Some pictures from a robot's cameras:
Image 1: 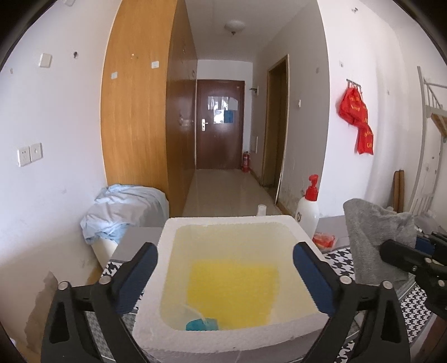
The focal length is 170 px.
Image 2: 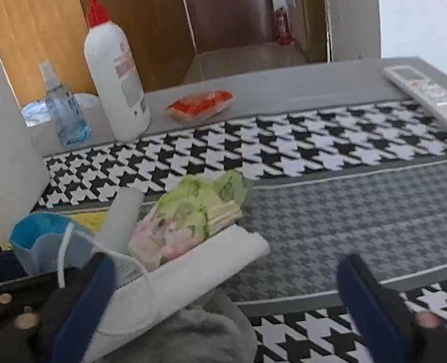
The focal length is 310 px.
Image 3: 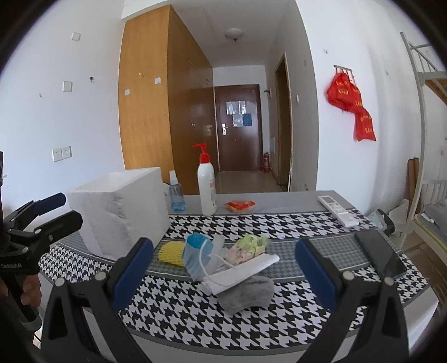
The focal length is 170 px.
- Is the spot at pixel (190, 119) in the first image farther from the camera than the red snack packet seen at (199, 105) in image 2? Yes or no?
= Yes
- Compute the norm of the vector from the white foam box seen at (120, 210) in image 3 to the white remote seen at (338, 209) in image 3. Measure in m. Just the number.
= 0.52
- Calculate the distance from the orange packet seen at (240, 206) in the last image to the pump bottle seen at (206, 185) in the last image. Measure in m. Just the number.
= 0.11
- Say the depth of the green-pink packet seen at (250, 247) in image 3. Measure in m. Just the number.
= 0.29
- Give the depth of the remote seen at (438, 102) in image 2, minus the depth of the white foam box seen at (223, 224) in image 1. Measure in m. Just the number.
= 0.05
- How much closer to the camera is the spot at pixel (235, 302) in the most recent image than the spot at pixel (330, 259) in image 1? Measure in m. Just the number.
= 0.15
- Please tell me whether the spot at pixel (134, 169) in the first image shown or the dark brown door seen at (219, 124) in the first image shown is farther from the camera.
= dark brown door seen at (219, 124) in the first image shown
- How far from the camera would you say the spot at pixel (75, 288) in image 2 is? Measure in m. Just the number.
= 0.08
